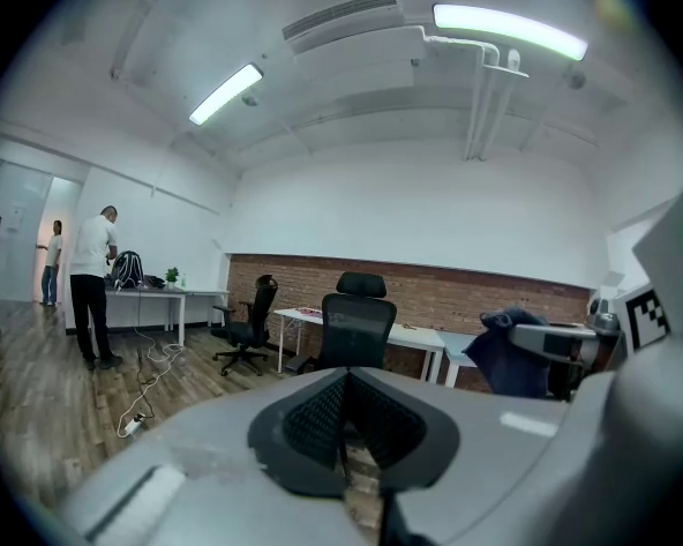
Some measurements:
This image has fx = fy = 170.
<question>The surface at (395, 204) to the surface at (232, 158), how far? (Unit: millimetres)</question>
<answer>A string stretched from the surface at (395, 204) to the surface at (232, 158) would measure 2931 millimetres.</answer>
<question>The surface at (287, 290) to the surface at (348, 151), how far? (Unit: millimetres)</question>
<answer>A string stretched from the surface at (287, 290) to the surface at (348, 151) would measure 2081 millimetres.</answer>
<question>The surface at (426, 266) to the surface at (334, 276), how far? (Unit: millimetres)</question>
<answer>A string stretched from the surface at (426, 266) to the surface at (334, 276) would measure 1066 millimetres.</answer>
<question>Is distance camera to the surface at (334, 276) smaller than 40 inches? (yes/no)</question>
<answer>No</answer>
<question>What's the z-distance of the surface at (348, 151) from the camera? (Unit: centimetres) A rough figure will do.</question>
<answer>The distance from the camera to the surface at (348, 151) is 211 centimetres.</answer>
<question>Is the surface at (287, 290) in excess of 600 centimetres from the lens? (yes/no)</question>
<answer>No</answer>
